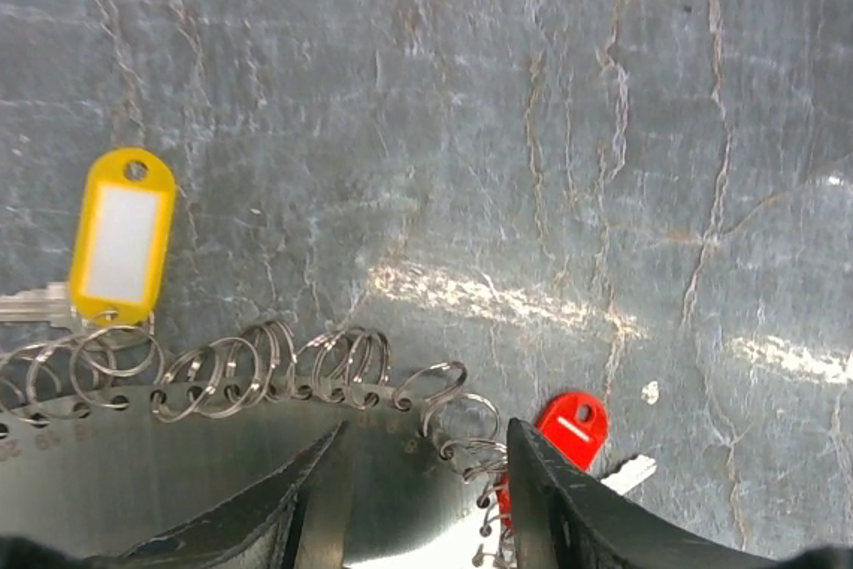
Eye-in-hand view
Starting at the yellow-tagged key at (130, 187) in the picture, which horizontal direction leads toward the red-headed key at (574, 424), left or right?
Right
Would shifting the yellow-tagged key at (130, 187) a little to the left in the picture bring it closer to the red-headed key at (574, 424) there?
No
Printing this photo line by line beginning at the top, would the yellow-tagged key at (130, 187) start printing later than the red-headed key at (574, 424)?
No
